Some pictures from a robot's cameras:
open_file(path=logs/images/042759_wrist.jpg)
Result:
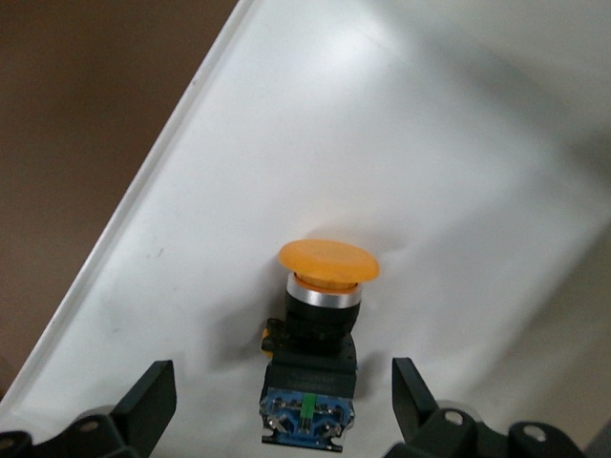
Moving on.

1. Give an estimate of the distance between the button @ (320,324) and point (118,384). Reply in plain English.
The distance separating the button @ (320,324) and point (118,384) is roughly 10.7 cm.
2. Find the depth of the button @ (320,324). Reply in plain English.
The estimated depth of the button @ (320,324) from the camera is 13.3 cm.
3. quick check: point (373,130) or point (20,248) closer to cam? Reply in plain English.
For point (373,130) versus point (20,248), closer to the camera is point (373,130).
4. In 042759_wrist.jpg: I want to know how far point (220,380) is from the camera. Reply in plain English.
Seen from the camera, point (220,380) lies at a depth of 17.1 cm.
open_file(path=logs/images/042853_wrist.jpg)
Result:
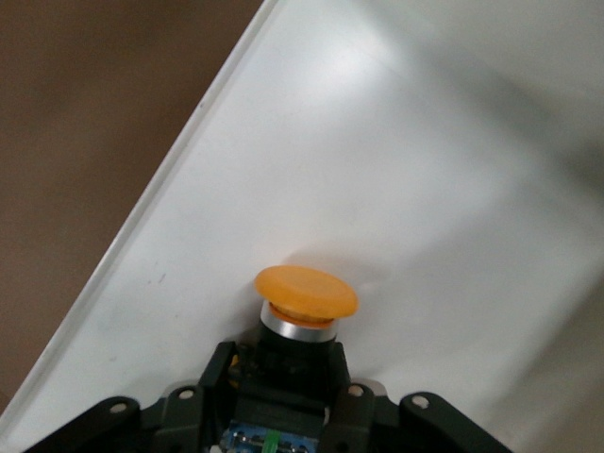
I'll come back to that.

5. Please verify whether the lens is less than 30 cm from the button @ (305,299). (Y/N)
Y.
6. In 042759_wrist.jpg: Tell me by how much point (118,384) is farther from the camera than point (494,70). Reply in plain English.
Depth-wise, point (118,384) exceeds point (494,70) by 2.3 cm.
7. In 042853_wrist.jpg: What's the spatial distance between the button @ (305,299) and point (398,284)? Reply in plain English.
The distance from the button @ (305,299) to point (398,284) is 4.8 cm.
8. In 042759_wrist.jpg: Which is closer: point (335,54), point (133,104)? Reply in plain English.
From the camera's viewpoint, the closer of point (335,54) and point (133,104) is point (335,54).
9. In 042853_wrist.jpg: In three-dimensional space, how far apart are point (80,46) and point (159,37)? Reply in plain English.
Straight-line distance, point (80,46) to point (159,37): 3.3 cm.
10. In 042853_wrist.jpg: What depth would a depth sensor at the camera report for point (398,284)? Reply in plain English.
Point (398,284) is at a depth of 15.5 cm.
